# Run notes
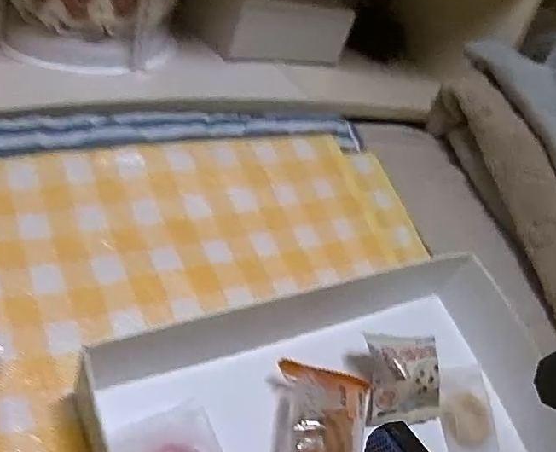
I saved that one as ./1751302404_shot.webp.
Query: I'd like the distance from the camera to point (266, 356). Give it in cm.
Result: about 29.0 cm
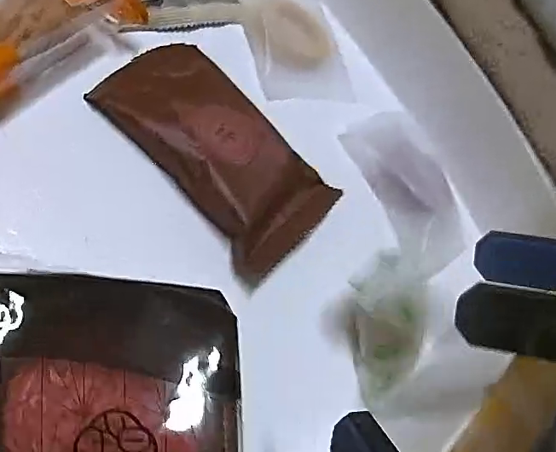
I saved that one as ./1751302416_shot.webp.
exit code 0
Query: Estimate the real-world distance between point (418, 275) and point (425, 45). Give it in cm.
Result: about 11.6 cm
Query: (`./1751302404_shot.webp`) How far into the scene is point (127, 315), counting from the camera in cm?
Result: about 26.5 cm
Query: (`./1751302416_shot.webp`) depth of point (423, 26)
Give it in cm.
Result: about 24.4 cm
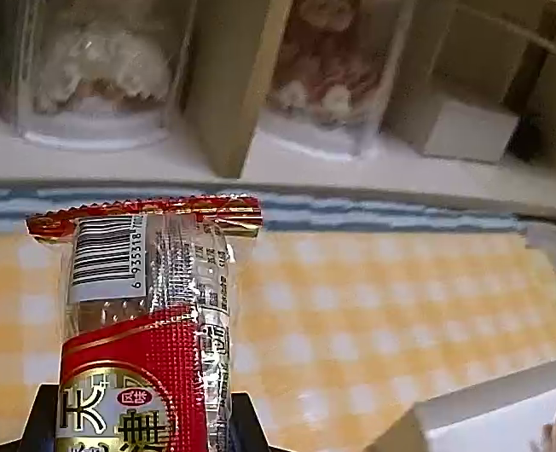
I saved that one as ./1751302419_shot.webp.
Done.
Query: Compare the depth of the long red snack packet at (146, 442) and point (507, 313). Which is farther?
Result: point (507, 313)
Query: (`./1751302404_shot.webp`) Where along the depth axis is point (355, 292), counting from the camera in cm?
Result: about 31.6 cm
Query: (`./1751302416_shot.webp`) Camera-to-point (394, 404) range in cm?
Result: about 17.7 cm
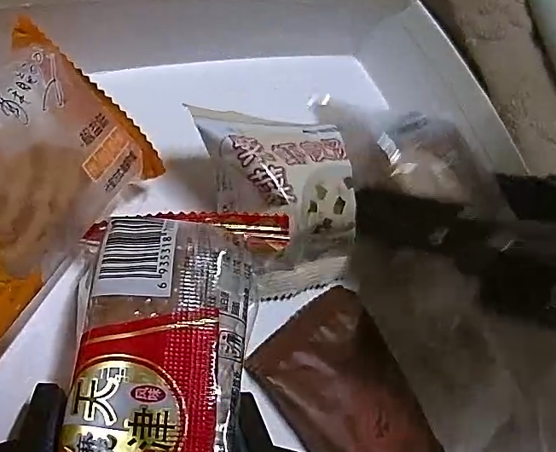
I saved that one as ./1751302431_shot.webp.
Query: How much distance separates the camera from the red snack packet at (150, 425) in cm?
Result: about 9.0 cm
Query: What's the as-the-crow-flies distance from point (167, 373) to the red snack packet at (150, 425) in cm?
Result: about 1.1 cm
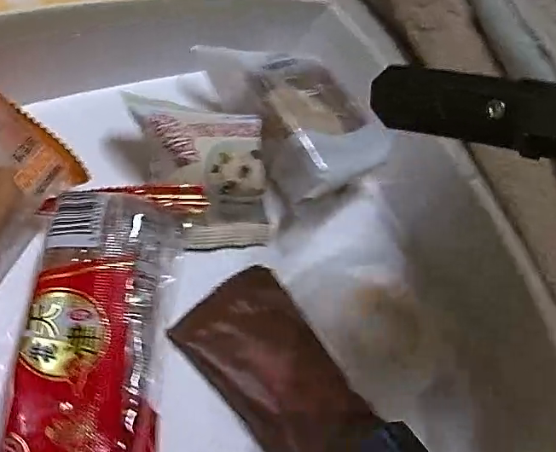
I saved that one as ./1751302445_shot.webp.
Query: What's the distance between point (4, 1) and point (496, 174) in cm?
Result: about 36.2 cm
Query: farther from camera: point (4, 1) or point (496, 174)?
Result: point (496, 174)
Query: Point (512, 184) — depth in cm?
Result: about 40.5 cm
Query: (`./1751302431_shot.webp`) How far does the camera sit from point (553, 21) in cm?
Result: about 37.8 cm
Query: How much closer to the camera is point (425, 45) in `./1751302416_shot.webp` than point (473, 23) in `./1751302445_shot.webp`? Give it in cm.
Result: 15.7 cm
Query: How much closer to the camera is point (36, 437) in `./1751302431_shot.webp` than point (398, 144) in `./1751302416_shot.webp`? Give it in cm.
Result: 15.7 cm
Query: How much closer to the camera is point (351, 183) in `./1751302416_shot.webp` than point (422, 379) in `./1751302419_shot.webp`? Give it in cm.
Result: 10.4 cm
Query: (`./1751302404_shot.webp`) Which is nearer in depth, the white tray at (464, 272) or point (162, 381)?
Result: point (162, 381)
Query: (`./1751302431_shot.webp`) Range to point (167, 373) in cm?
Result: about 9.7 cm
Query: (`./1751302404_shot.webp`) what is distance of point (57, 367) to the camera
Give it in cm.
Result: about 23.1 cm
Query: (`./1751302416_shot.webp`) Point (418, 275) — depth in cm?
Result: about 20.4 cm
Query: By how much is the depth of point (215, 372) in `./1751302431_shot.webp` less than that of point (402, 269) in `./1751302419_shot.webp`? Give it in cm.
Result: 27.4 cm
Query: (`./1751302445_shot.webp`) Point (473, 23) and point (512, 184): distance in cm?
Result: about 13.3 cm
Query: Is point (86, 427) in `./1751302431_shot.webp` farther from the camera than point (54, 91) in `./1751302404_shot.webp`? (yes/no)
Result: no
